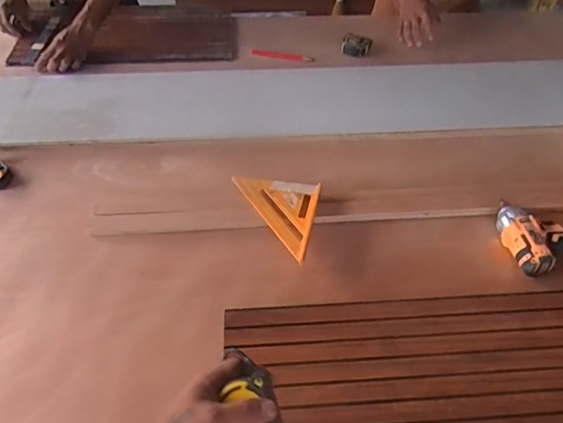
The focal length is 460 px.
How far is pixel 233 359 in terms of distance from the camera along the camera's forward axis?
49.5cm

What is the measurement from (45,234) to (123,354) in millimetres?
309

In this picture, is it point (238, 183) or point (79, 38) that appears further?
point (79, 38)

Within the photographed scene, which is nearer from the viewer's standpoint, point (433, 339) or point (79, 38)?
point (433, 339)

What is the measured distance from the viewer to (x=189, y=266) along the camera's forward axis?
30.92 inches

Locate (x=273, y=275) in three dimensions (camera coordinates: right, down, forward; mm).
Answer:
(-13, 109, 778)

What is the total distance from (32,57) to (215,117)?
20.11 inches

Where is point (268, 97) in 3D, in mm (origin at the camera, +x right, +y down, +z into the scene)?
(-35, -294, 1178)

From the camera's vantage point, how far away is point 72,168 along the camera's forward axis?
948mm

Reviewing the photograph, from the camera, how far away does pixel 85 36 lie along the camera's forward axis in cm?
120.1

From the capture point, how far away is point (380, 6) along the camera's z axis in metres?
1.703

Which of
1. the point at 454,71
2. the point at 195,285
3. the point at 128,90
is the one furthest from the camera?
the point at 454,71

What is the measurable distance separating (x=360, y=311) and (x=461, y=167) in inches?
17.18

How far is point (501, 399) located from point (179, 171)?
2.254 ft

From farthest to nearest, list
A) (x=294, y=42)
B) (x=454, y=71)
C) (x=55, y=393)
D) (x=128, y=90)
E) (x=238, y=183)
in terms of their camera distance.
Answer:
(x=294, y=42)
(x=454, y=71)
(x=128, y=90)
(x=238, y=183)
(x=55, y=393)

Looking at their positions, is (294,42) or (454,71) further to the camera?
(294,42)

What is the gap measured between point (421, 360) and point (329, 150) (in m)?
0.451

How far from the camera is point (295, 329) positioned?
685 mm

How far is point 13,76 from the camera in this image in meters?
1.164

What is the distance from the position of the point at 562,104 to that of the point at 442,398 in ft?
2.822

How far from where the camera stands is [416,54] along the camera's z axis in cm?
125.7

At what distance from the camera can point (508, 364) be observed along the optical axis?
653 mm

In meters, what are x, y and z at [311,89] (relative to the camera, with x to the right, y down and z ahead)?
(0.077, -0.319, 1.191)
